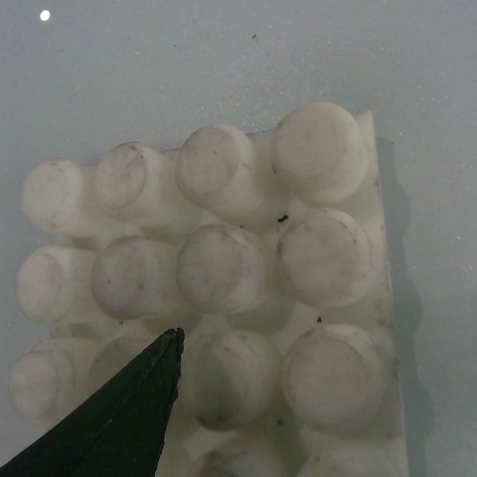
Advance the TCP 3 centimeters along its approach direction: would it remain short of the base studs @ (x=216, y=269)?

no

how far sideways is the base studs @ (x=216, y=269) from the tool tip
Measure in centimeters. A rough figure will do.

3 centimeters left

